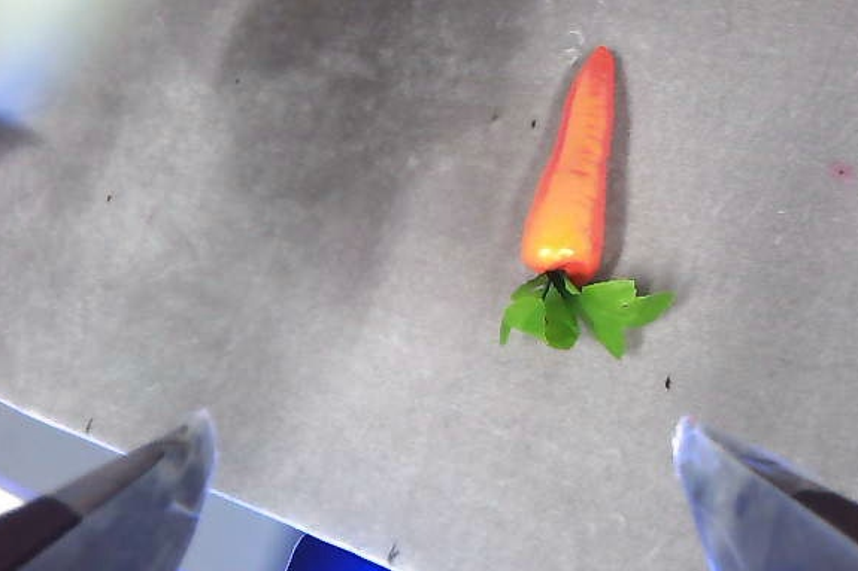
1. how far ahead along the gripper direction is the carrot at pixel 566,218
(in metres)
0.207
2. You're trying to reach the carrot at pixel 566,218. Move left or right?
right
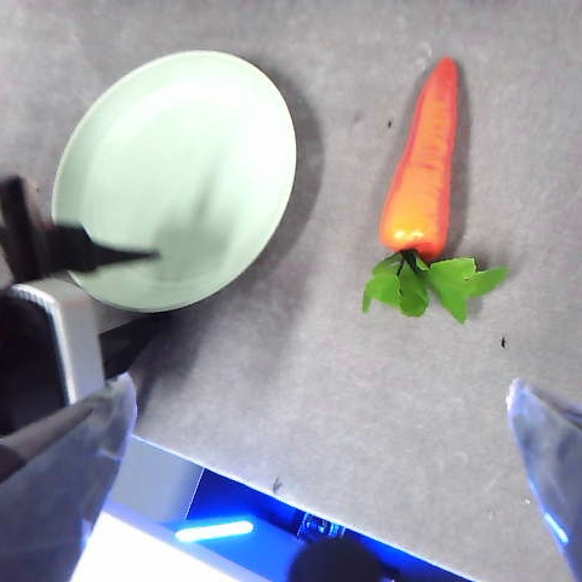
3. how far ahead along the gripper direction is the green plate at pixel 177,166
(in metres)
0.313
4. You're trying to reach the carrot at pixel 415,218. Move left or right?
right
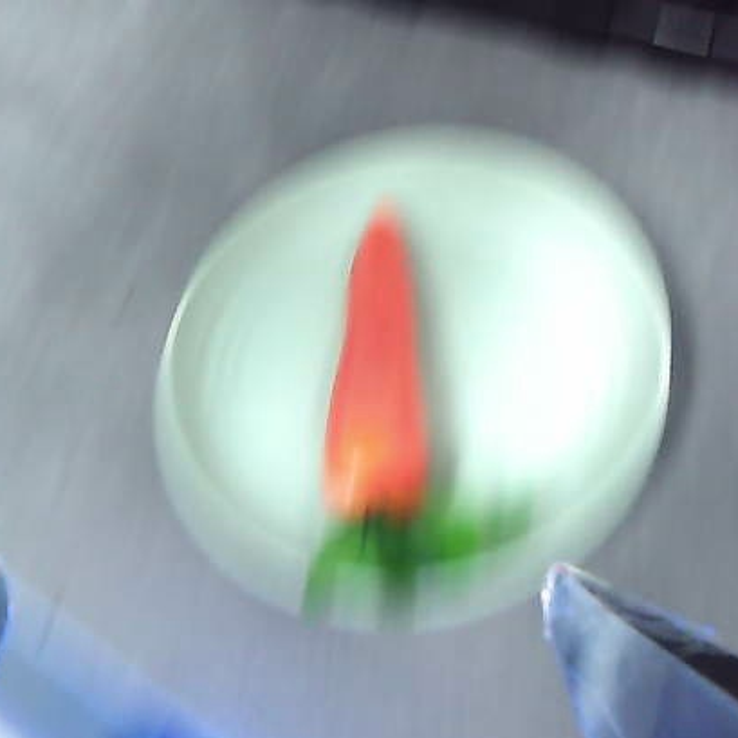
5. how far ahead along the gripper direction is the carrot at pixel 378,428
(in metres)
0.159
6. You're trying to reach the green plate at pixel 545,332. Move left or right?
right
